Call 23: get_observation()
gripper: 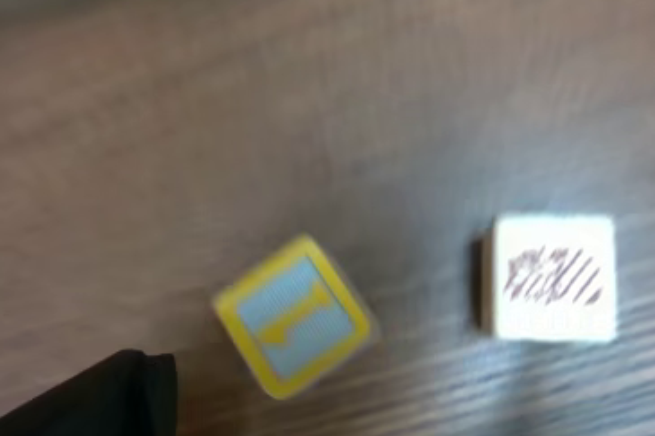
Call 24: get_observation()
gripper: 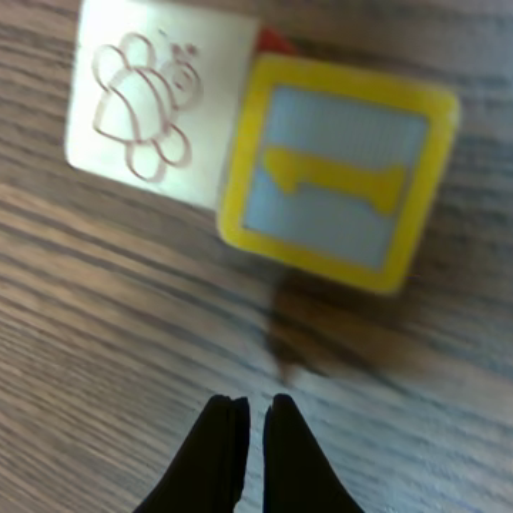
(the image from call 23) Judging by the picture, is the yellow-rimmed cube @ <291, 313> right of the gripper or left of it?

Left

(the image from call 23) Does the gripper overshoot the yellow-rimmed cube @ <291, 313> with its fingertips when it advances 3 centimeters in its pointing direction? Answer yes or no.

No

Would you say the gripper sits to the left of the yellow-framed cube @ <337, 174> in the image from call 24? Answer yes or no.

Yes

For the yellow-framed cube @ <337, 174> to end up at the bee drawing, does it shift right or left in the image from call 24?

Left

